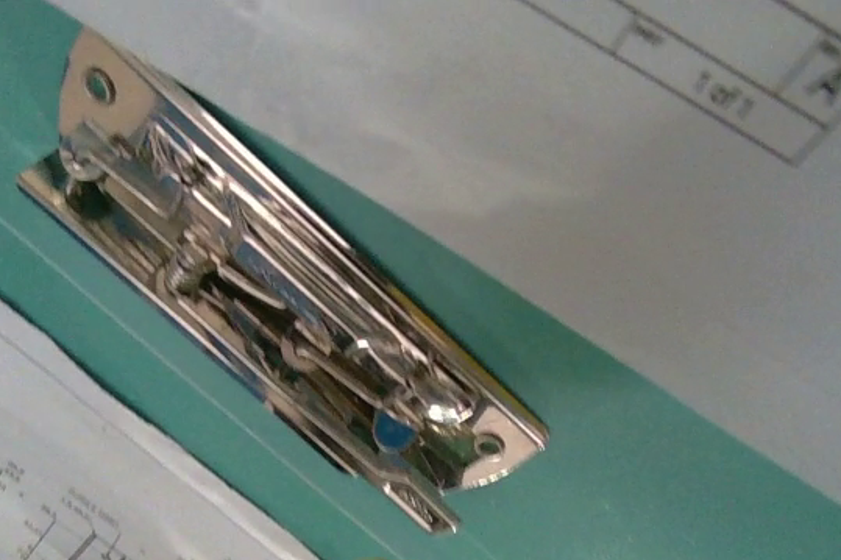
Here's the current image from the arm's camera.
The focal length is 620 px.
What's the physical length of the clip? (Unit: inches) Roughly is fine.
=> 4 inches
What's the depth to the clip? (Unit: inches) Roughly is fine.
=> 5 inches
